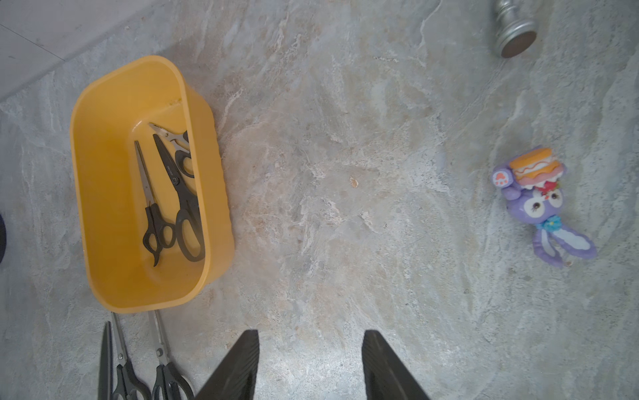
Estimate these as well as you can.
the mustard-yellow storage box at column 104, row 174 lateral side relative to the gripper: left
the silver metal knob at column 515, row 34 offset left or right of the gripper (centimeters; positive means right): +17
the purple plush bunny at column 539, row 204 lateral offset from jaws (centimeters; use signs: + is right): +19
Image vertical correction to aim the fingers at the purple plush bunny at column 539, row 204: up
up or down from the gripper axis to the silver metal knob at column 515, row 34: up
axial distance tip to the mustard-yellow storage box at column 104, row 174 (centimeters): 22
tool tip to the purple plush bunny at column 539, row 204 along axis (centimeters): 11
